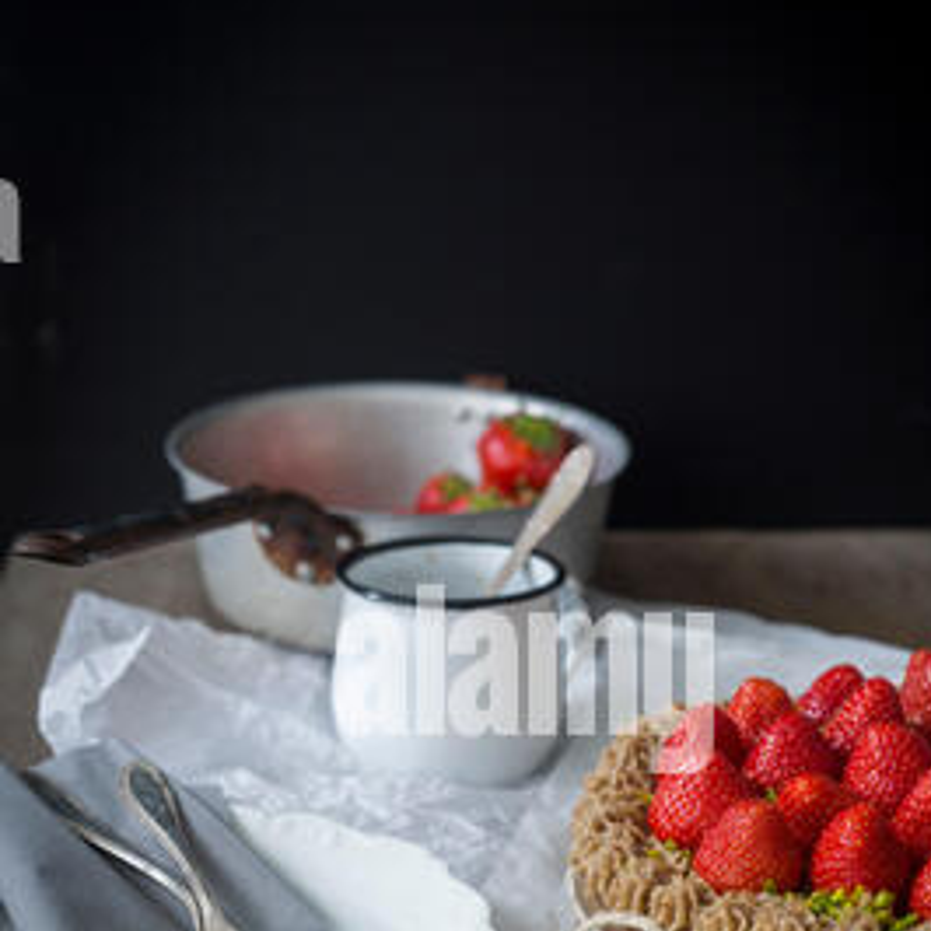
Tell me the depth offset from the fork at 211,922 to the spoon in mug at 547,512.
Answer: ~0.24 m
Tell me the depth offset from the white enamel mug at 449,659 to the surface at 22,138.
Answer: ~0.49 m
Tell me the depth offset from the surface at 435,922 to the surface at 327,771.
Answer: ~0.20 m
